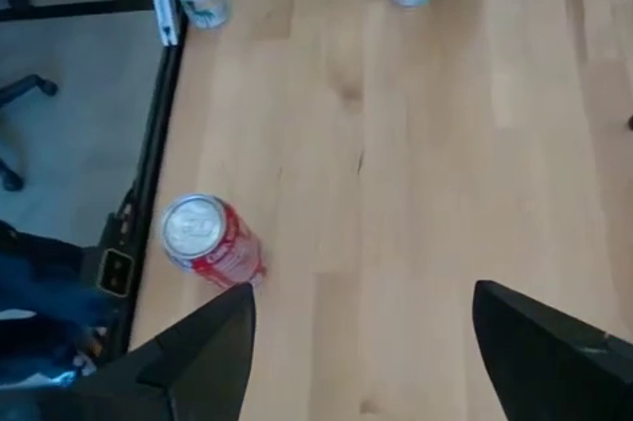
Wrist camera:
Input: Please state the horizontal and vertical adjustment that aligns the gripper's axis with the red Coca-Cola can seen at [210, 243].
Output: It's 9.7 cm to the left and 6.3 cm down in the gripper's frame.
